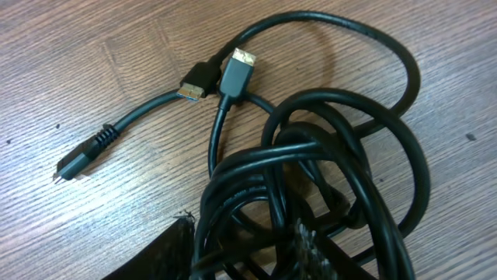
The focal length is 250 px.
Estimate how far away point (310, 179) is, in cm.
14.6
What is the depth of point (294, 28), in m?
0.167
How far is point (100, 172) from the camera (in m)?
0.155
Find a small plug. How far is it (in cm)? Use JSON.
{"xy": [85, 152], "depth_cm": 14.3}
